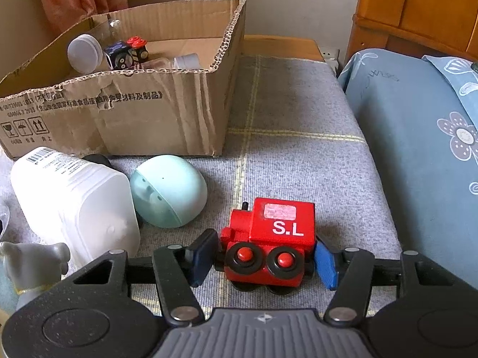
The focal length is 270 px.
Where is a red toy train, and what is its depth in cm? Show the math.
Position in the image: (268, 242)
Opposite edges: (220, 241), (313, 249)
Apparent size = √((313 - 220)² + (249 - 241)²) = 93 px
Actual size ≈ 4.6 cm
Depth = focal length × actual size / apparent size = 270 × 4.6 / 93 = 13.4 cm
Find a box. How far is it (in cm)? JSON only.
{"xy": [165, 111], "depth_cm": 16.9}
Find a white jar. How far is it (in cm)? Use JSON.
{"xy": [73, 200], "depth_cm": 10.2}
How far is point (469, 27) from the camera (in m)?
0.530
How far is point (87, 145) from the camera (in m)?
0.188
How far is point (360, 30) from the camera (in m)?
0.626
